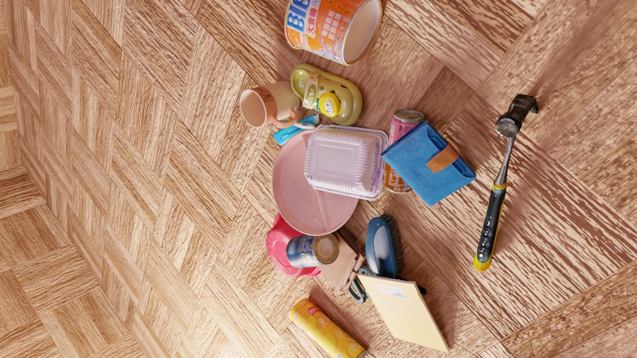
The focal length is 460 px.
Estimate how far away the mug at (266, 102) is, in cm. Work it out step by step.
Opposite edges: (239, 104), (300, 104)
True size across the view ~ 13.1 cm
Size in the image = 300 - 239 = 61 px
Depth = focal length * true size / size in the image = 460 * 13.1 / 61 = 98.8 cm
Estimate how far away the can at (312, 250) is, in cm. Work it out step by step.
Opposite edges: (286, 253), (339, 248)
True size across the view ~ 12.0 cm
Size in the image = sqrt((339 - 286)**2 + (253 - 248)**2) = 53 px
Depth = focal length * true size / size in the image = 460 * 12.0 / 53 = 104.2 cm
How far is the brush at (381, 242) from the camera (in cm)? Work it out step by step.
Opposite edges: (383, 214), (392, 278)
True size across the view ~ 13.3 cm
Size in the image = sqrt((392 - 383)**2 + (278 - 214)**2) = 65 px
Depth = focal length * true size / size in the image = 460 * 13.3 / 65 = 94.1 cm
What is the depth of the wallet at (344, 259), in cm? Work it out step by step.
Opposite edges: (351, 240), (329, 281)
True size across the view ~ 10.7 cm
Size in the image = sqrt((351 - 329)**2 + (281 - 240)**2) = 47 px
Depth = focal length * true size / size in the image = 460 * 10.7 / 47 = 104.7 cm
